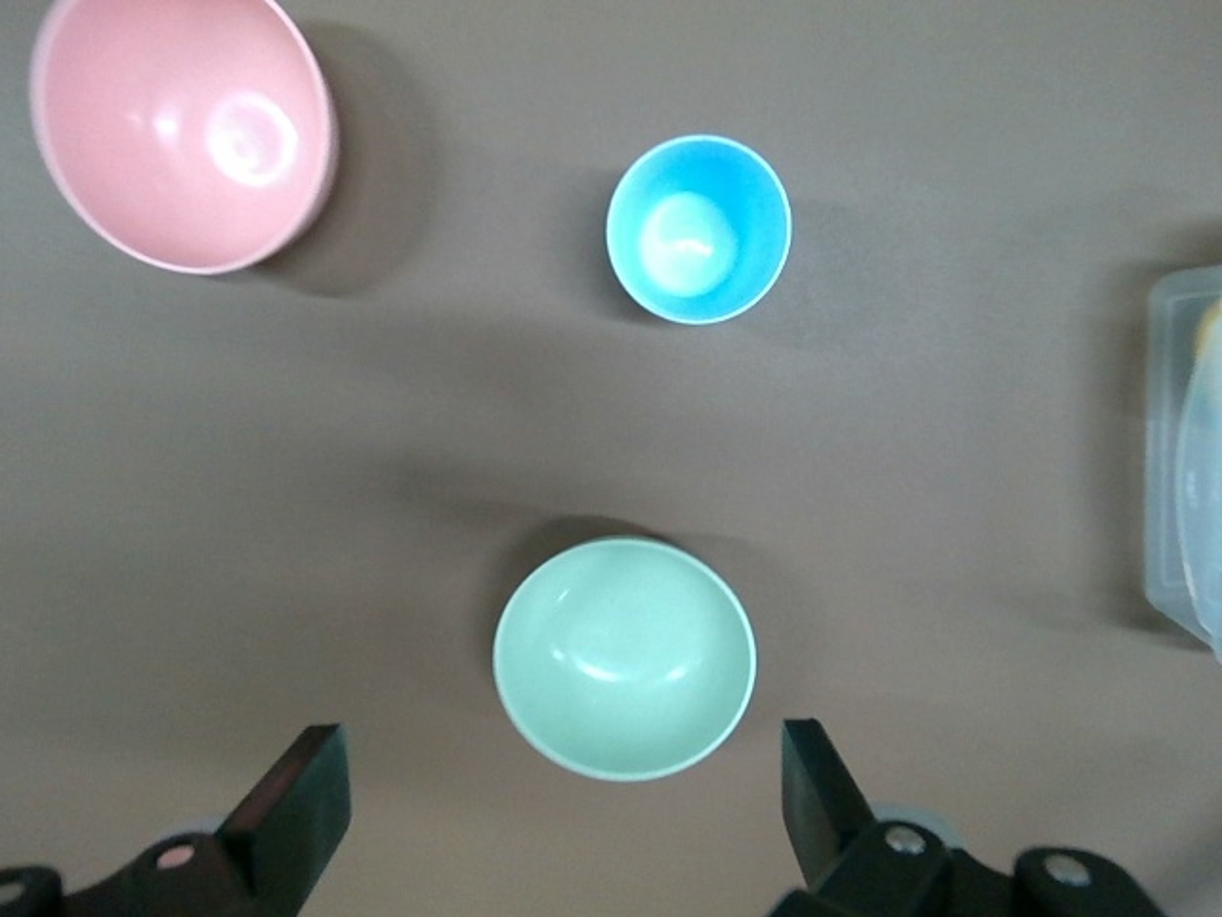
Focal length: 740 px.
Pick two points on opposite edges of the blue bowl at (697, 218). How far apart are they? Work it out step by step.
Actual span ~ 8.3 cm
Opposite edges: (608, 230), (791, 230)
Apparent span = 791 - 608 = 183 px
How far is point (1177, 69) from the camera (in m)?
0.357
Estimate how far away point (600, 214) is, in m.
0.384
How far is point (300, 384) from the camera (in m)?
0.411
